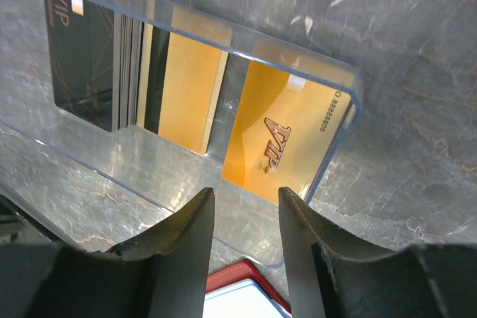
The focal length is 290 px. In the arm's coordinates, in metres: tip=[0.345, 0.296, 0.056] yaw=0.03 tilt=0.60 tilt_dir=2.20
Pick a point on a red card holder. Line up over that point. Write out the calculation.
Red card holder: pixel (241, 271)
Where the gripper would land: (264, 170)
Error right in the image ≈ -0.025 m
Error up in the image ≈ -0.106 m
Image right, in the arm's axes = (cos(yaw), sin(yaw)) = (cos(0.03), sin(0.03)) = (1.000, 0.030)
Image up, in the arm's axes = (-sin(yaw), cos(yaw)) = (-0.030, 1.000)
Move = error right × image right + error up × image up = -0.025 × (1.000, 0.030) + (-0.106) × (-0.030, 1.000) = (-0.022, -0.107) m
New position = tip + move = (0.345, 0.296) + (-0.022, -0.107) = (0.323, 0.189) m
Distance to move = √((-0.022)² + (-0.107)²) = 0.109 m
Lined up before the move (within 0.02 m)? 0.109 ≥ 0.02, so no
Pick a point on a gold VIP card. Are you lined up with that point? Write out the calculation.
Gold VIP card: pixel (294, 112)
Where the gripper would land: (264, 170)
Error right in the image ≈ 0.017 m
Error up in the image ≈ 0.038 m
Image right, in the arm's axes = (cos(yaw), sin(yaw)) = (cos(0.03), sin(0.03)) = (1.000, 0.030)
Image up, in the arm's axes = (-sin(yaw), cos(yaw)) = (-0.030, 1.000)
Move = error right × image right + error up × image up = 0.017 × (1.000, 0.030) + 0.038 × (-0.030, 1.000) = (0.016, 0.039) m
New position = tip + move = (0.345, 0.296) + (0.016, 0.039) = (0.361, 0.335) m
Distance to move = √(0.016² + 0.039²) = 0.042 m
Lined up (within 0.02 m)? 0.042 ≥ 0.02, so no
